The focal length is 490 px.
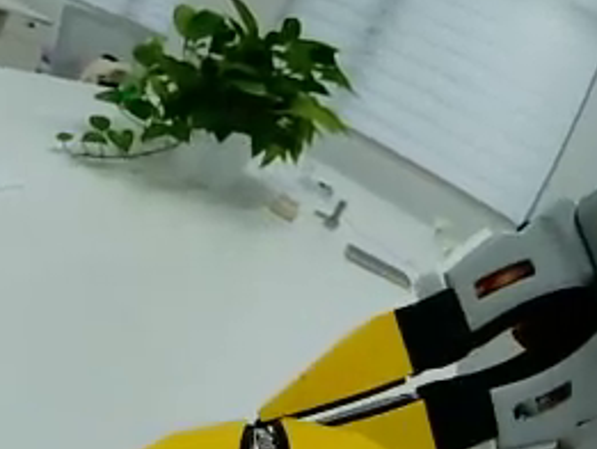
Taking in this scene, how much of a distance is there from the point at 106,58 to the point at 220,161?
3.425 ft

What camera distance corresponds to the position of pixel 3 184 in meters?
0.508

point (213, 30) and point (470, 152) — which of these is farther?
point (470, 152)

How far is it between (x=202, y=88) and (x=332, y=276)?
0.395m

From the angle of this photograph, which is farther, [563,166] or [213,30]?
[563,166]

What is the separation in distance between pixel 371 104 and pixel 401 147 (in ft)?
0.942

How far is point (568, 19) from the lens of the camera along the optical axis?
2107 millimetres

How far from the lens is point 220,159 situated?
858 mm

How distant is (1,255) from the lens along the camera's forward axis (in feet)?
1.281

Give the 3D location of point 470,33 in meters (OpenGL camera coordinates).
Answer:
(0.927, 0.997, -2.312)

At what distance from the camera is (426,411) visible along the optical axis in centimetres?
13.2

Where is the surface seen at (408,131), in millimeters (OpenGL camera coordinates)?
(581, 481, -2466)

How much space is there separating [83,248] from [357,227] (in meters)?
0.841

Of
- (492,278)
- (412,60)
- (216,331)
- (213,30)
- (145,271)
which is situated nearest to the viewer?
(492,278)

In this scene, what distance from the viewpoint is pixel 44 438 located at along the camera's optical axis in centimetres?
25.0

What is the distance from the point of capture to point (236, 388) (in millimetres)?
408

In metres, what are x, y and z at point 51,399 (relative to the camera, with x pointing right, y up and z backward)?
(-0.165, -0.121, -0.282)

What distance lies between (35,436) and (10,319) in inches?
4.60

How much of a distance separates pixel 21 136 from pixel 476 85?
7.272ft

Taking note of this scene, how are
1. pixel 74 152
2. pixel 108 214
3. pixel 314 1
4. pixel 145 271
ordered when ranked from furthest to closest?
pixel 314 1
pixel 74 152
pixel 108 214
pixel 145 271

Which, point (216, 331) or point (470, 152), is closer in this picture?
point (216, 331)

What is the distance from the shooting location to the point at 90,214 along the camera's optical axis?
56.6 cm

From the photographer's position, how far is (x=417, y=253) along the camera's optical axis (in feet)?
4.235
